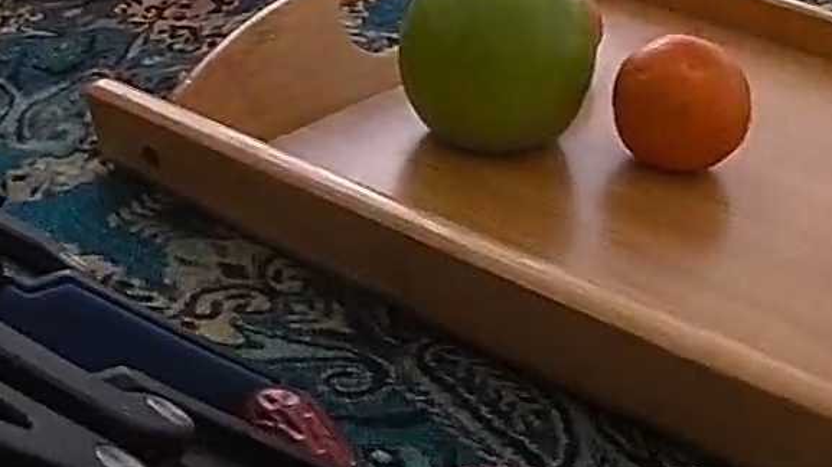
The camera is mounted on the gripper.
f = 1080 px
**Question:** Which way in the image would the orange near (681, 94) need to slide to cover the green apple near (496, 48), right or left?
**Answer:** left

**Question:** If the green apple near (496, 48) started tipping sideways toward the orange near (681, 94), which side of the green apple near (496, 48), right or left as the camera sees it, would need a brace?
**Answer:** right

